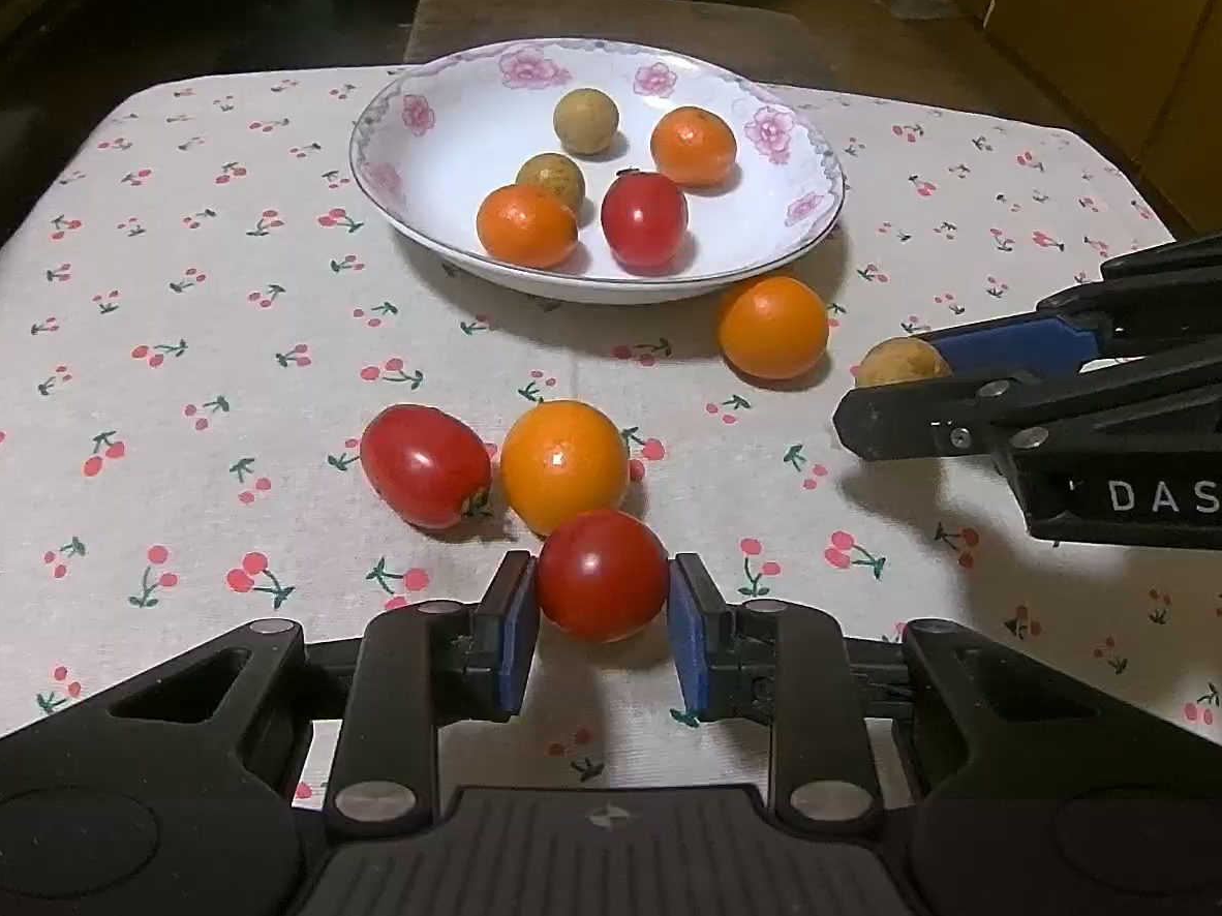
(1) What's the spatial distance between the glossy orange mandarin near (564, 467) and the oval red tomato near (427, 467)?
Solution: 3.3 centimetres
(2) Is the oval red tomato near (427, 467) more than 6.5 centimetres in width? Yes or no?
Solution: no
(3) In this image, which is closer: the small round red cherry tomato near (603, 574) or the counter near (197, 341)?
Solution: the small round red cherry tomato
